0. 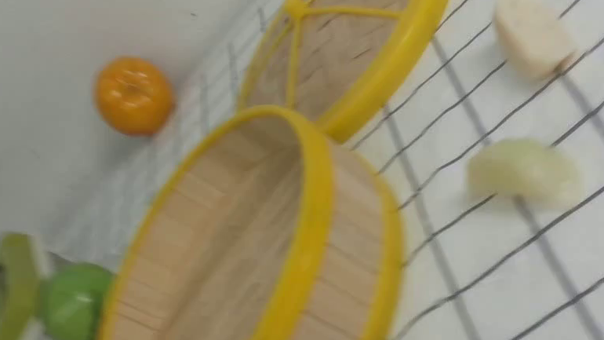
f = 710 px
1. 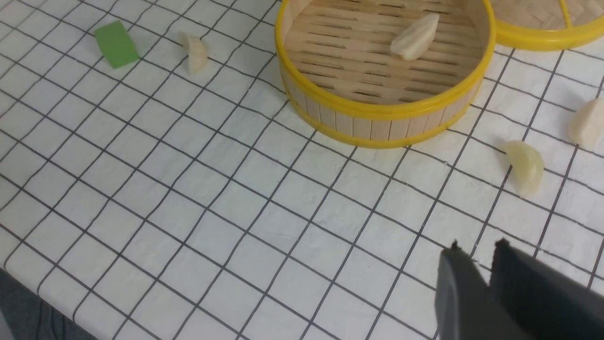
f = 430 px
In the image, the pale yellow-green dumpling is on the right.
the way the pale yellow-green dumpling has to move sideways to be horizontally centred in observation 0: left.
